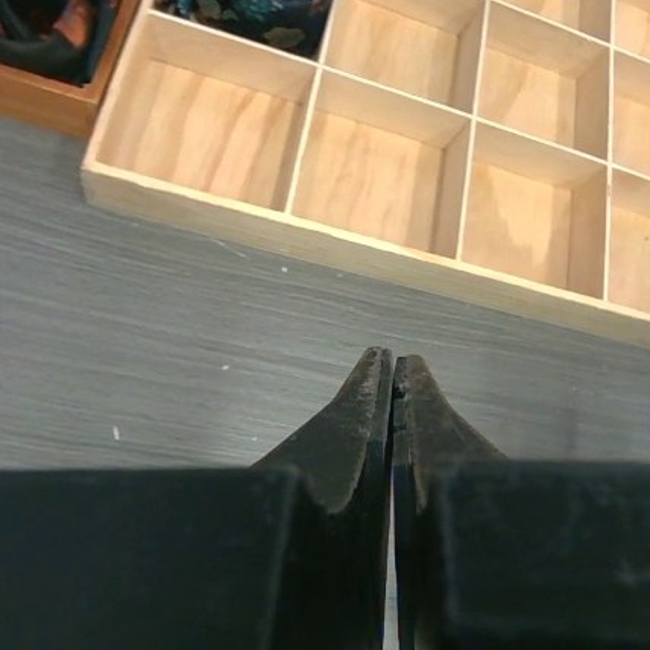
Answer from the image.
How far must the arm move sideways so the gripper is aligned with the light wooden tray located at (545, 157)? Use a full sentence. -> The side offset from the fingertips to the light wooden tray located at (545, 157) works out to 10.8 cm right.
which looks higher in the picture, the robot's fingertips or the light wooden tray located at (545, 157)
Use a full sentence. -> In the picture, the light wooden tray located at (545, 157) appears higher than the robot's fingertips.
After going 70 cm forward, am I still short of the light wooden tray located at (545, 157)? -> No.
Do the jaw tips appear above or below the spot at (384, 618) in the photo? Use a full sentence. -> In the photo, the jaw tips are above the spot at (384, 618).
